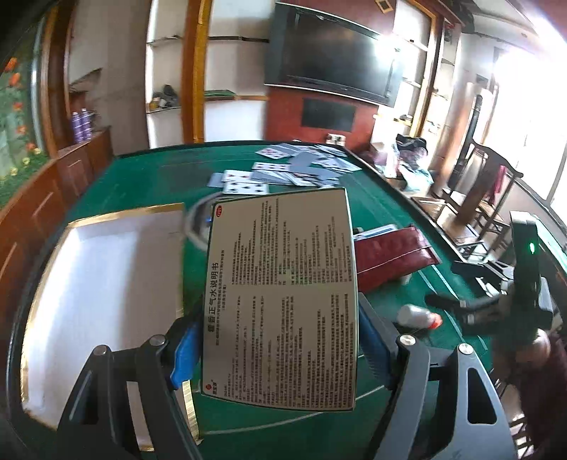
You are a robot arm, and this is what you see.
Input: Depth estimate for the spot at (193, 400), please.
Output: 15.0 centimeters, roughly.
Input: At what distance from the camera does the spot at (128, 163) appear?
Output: I'd estimate 51.0 centimeters.
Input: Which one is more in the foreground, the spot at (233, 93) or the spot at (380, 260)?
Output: The spot at (380, 260).
